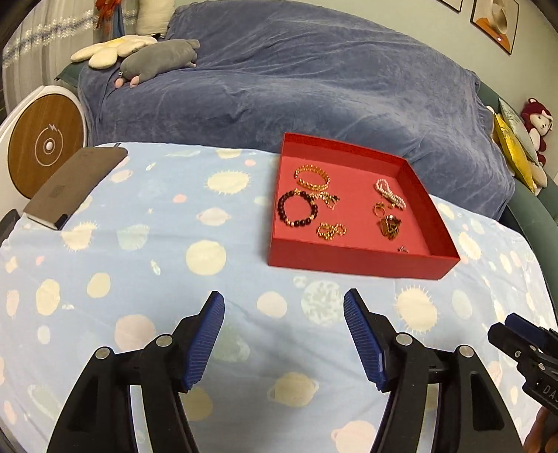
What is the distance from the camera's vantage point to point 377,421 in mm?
138

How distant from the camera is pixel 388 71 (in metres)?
0.892

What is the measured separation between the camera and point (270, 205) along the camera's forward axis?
0.311 metres

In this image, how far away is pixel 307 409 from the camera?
14.8 cm

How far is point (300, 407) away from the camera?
0.148 meters

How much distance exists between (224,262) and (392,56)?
1.343 meters

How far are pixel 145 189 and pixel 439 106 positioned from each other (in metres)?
1.378

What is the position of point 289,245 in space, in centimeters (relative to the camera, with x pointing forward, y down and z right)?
(21.7, 1.8, 1.0)

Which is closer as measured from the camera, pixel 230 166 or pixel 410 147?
pixel 230 166

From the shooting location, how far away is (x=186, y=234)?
10.11 inches

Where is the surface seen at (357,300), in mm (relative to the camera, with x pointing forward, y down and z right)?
(102, 36, 38)

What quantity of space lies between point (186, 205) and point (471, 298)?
44.0 centimetres

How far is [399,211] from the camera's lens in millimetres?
343

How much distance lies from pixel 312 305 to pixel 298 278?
3.3cm

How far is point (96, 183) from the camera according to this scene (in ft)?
0.971

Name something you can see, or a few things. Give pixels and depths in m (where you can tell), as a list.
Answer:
- brown phone (75, 184)
- red tray (357, 258): 0.225 m

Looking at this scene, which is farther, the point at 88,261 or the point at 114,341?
the point at 88,261

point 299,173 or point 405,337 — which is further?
point 299,173
